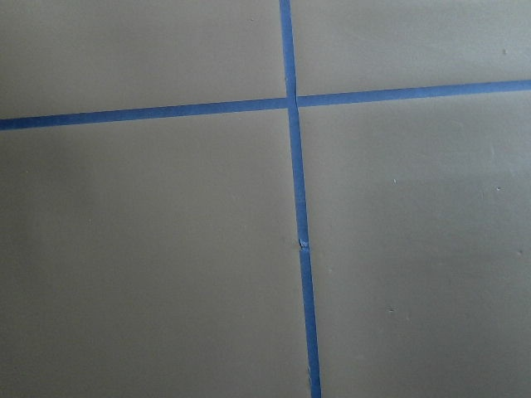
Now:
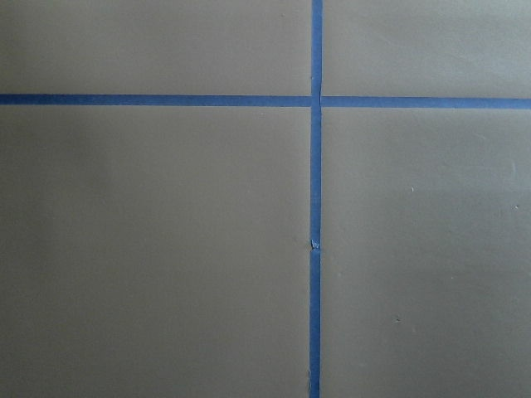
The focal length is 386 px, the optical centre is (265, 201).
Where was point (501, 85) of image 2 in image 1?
[473, 71]
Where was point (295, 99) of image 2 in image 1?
[272, 102]
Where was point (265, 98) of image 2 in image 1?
[241, 103]
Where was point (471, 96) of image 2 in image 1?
[444, 84]
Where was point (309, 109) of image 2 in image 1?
[286, 110]
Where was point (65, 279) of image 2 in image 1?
[60, 299]
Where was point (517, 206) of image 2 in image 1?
[498, 188]
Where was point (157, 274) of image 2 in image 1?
[150, 285]
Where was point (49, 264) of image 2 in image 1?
[43, 285]
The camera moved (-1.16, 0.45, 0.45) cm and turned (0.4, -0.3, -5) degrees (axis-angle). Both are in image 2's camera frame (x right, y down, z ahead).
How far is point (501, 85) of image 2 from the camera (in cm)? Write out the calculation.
Same point in image 1: (473, 71)
Lens distortion: small
With the camera's turn undone = (473, 71) rotated by (-0.4, 0.3, 5) degrees = (486, 92)
Shift in x = 486 - 501 = -15 px
Pixels from centre = 486 - 265 = 221 px
Depth = (focal length * move right - pixels from centre * move ahead) / shift = (386 * (-1.16) - 221 * 0.45) / (-15) = (-447.76 - 99.45) / (-15) = -547.21 / (-15) = 36.5 cm
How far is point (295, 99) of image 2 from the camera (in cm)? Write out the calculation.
Same point in image 1: (272, 102)
Lens distortion: small
With the camera's turn undone = (272, 102) rotated by (-0.4, 0.3, 5) degrees = (282, 106)
Shift in x = 282 - 295 = -13 px
Pixels from centre = 282 - 265 = 17 px
Depth = (focal length * move right - pixels from centre * move ahead) / shift = (386 * (-1.16) - 17 * 0.45) / (-13) = (-447.76 - 7.65) / (-13) = -455.41 / (-13) = 35.0 cm
